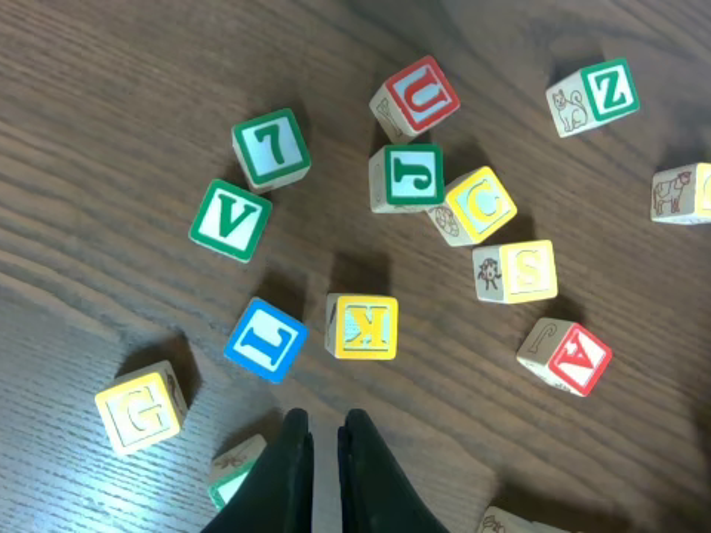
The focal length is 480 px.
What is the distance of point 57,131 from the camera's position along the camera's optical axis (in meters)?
0.23

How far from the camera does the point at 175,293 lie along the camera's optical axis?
0.24 metres

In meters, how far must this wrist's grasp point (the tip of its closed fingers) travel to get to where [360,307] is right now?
0.14

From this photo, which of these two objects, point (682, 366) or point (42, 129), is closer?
point (42, 129)

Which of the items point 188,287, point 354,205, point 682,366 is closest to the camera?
point 188,287

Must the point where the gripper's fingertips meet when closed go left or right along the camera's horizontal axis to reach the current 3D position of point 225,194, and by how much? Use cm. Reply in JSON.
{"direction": "left", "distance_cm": 5.2}

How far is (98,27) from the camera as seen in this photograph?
23.2 centimetres

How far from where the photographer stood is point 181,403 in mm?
227

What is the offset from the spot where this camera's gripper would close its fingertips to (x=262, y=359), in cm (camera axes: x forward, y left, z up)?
(12.5, 3.5, -0.9)

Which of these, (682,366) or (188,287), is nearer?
(188,287)

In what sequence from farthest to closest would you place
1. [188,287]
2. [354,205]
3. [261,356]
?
[354,205]
[188,287]
[261,356]

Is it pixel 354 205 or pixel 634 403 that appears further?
pixel 634 403

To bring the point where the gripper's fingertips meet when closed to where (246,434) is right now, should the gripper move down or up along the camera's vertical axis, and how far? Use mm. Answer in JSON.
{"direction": "down", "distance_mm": 54}

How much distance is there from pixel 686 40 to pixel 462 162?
0.559 feet

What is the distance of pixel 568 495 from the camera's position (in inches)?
11.40

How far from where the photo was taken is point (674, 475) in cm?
30.7

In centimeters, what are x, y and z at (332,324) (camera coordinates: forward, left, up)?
(23.7, 1.2, -2.9)

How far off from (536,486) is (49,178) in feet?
1.03

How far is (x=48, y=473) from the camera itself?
224 millimetres

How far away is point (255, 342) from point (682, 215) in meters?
0.25

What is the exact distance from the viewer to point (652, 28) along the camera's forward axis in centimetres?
30.7

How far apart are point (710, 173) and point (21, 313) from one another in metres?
0.37

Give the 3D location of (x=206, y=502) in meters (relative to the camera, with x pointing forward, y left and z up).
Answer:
(0.242, 0.077, -0.122)

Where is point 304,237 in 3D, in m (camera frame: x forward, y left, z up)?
(0.255, 0.028, 0.015)

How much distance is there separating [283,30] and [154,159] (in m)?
0.10

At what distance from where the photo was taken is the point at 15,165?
222mm
